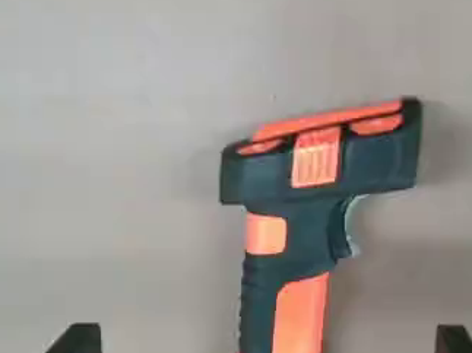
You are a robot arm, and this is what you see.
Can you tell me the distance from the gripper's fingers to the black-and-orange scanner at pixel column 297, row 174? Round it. approx 5in
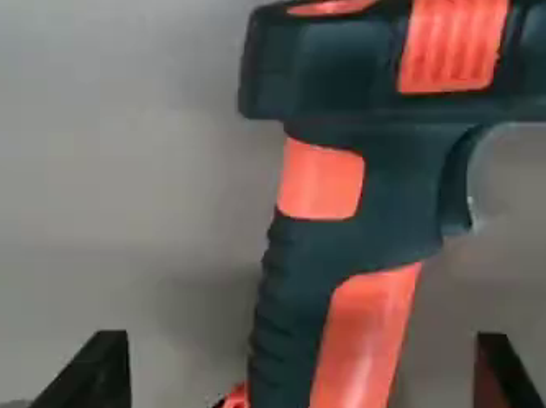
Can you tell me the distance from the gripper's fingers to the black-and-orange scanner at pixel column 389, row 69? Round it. approx 3in
